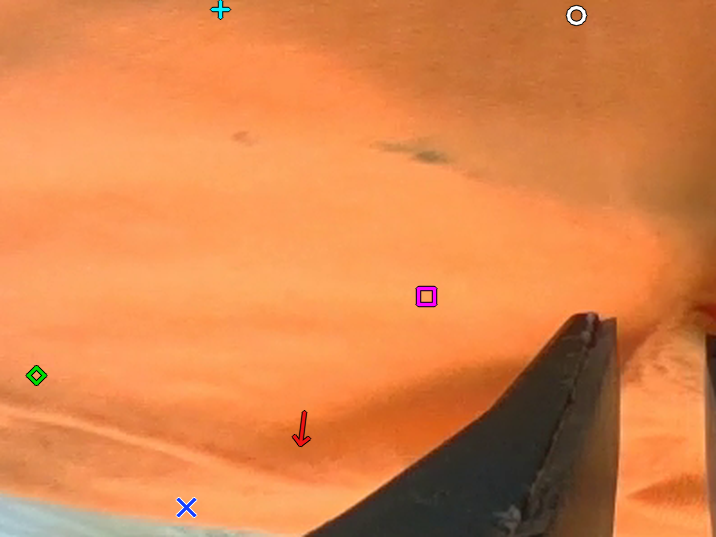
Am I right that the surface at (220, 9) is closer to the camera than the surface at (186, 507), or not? yes
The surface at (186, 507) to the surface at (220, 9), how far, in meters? 0.159 metres
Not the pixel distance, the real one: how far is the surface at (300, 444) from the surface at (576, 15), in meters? Approximately 0.133 metres.
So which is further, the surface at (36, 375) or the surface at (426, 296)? The surface at (36, 375) lies farther out.
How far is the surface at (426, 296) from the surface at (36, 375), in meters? Approximately 0.122 metres.
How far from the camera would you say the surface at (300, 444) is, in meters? It's about 0.243 metres away.
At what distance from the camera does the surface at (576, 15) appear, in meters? I'd say 0.132 metres.
